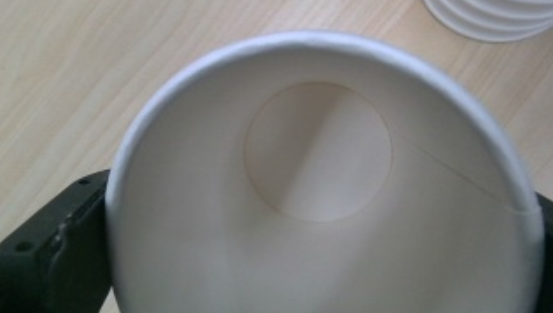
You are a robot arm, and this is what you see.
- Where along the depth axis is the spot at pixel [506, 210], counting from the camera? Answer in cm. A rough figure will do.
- I'd estimate 7 cm.
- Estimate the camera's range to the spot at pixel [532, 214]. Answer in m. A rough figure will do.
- About 0.07 m from the camera.
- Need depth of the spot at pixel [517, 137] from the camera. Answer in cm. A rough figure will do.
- 20 cm from the camera.
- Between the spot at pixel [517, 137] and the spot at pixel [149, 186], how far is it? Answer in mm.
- Estimated: 186 mm.
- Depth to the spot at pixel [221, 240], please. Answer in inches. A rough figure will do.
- Maybe 4 in.
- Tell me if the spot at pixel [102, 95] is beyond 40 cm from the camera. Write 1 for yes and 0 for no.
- 0
